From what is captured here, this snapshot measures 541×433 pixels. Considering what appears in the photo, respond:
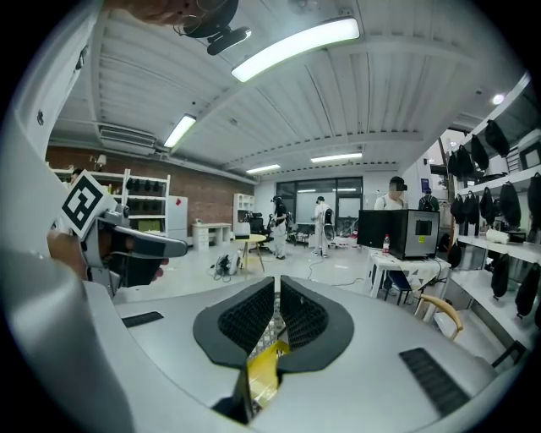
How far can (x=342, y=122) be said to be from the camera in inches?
74.62

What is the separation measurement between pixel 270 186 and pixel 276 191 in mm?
399

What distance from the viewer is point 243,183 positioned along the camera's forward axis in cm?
522.2

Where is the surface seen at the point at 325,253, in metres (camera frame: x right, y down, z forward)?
(1.267, 0.981, 3.070)

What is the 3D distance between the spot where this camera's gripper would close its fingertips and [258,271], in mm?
2539

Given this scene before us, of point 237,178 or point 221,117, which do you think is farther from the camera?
point 237,178

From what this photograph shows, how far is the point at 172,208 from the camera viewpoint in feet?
8.610

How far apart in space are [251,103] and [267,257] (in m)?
3.274

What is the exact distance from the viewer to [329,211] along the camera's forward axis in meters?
3.054

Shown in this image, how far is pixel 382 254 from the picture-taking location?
42.51 inches

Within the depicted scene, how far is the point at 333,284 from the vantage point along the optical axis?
183.8 centimetres

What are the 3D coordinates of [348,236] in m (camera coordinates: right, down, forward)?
(2.439, 0.716, 3.888)

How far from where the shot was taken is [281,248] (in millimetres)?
3111

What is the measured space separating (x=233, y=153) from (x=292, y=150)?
168.3 centimetres

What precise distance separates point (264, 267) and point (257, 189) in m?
3.915

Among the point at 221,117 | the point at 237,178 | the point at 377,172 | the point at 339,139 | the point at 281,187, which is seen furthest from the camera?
the point at 281,187

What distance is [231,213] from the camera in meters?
4.802

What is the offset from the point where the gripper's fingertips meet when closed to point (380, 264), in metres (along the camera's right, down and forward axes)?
(0.953, 0.391, 0.807)

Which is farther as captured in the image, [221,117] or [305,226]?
[305,226]

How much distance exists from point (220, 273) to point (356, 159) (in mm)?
4596

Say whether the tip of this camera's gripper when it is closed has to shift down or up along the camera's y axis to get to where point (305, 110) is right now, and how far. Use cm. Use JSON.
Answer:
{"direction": "up", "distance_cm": 179.9}

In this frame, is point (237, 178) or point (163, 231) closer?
point (163, 231)

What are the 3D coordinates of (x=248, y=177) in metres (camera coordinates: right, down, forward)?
(-1.130, -1.566, 5.119)

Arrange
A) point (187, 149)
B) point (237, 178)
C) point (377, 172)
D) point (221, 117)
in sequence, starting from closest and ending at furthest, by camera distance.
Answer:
point (221, 117) → point (187, 149) → point (377, 172) → point (237, 178)

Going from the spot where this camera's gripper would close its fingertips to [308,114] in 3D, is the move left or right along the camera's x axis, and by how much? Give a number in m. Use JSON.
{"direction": "right", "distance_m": 0.589}

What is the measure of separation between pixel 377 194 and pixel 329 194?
5.556ft

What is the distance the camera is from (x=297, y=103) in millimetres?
1621
